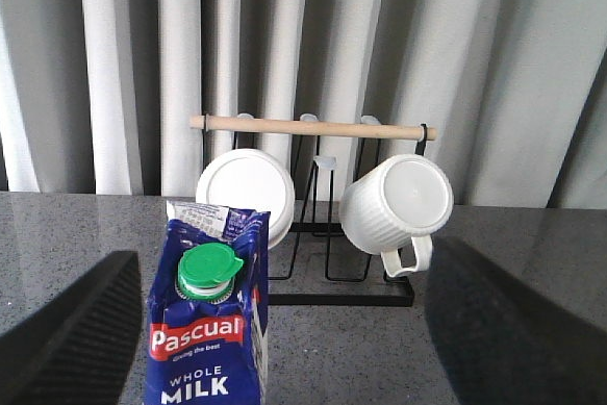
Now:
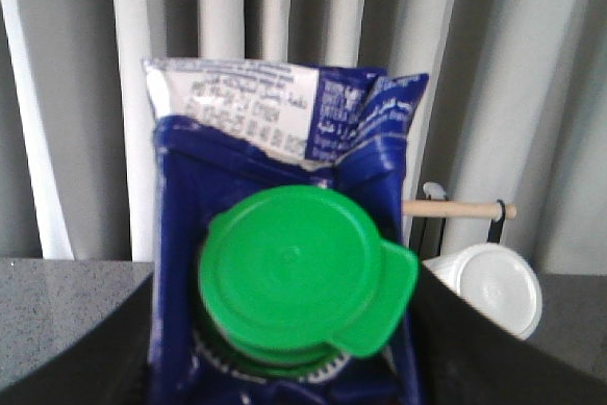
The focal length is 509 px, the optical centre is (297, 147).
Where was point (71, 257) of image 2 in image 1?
[37, 190]
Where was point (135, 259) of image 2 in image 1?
[99, 192]
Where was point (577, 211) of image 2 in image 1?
[500, 149]
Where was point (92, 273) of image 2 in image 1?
[57, 202]
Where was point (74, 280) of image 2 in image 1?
[40, 208]
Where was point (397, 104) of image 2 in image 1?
moved
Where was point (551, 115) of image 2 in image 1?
[478, 62]
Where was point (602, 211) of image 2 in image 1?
[521, 149]
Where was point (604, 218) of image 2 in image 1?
[523, 155]
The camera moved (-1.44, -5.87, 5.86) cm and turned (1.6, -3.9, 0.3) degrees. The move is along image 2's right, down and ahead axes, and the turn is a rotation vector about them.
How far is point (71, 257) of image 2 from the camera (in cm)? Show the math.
Match in image 1: (37, 190)
Lens distortion: small
Without the rotation = (37, 190) rotated by (-1.6, 3.9, -0.3) degrees = (79, 204)
Disparity in y = 204 - 257 = -53 px
Pixels from centre = 204 - 147 = 57 px
Depth = (focal length * move down - pixels from centre * move ahead) / disparity = (509 * (-5.87) - 57 * 5.86) / (-53) = (-2987.83 - 334.02) / (-53) = -3321.85 / (-53) = 62.7 cm
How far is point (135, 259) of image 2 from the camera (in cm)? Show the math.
Match in image 1: (99, 192)
Lens distortion: small
Without the rotation = (99, 192) rotated by (-1.6, 3.9, -0.3) degrees = (138, 206)
Disparity in y = 206 - 259 = -53 px
Pixels from centre = 206 - 147 = 59 px
Depth = (focal length * move down - pixels from centre * move ahead) / disparity = (509 * (-5.87) - 59 * 5.86) / (-53) = (-2987.83 - 345.74) / (-53) = -3333.57 / (-53) = 62.9 cm
